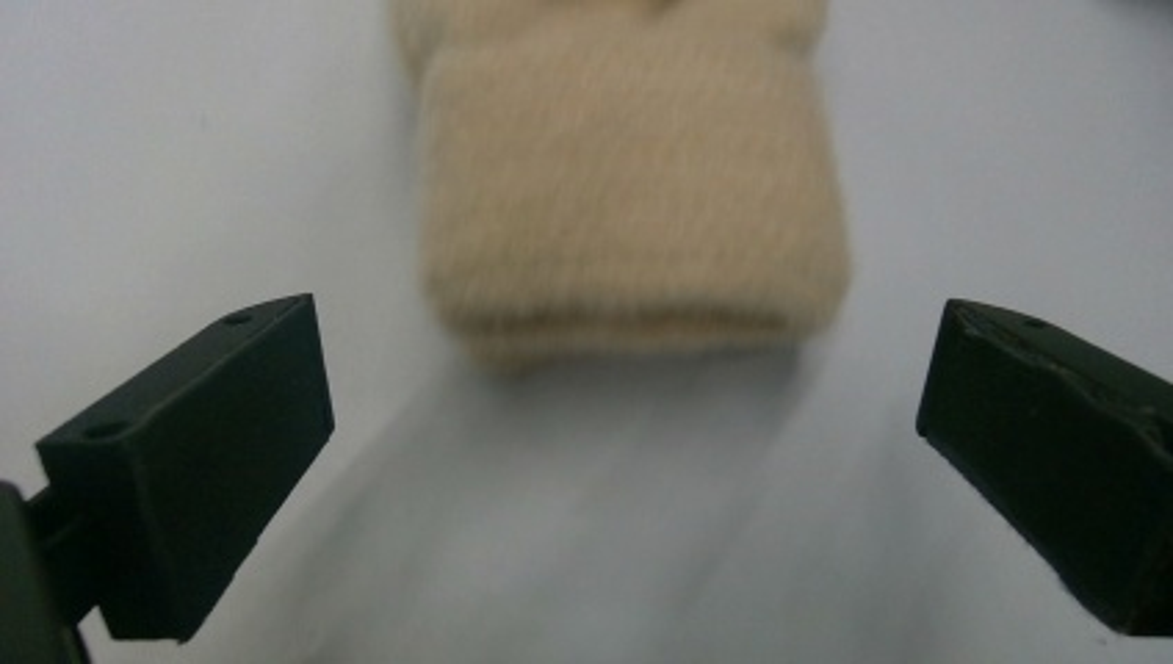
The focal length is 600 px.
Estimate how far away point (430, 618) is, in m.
0.11
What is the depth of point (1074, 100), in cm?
15.9
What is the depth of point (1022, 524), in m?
0.07
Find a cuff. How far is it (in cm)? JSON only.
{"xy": [629, 208], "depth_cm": 9.5}
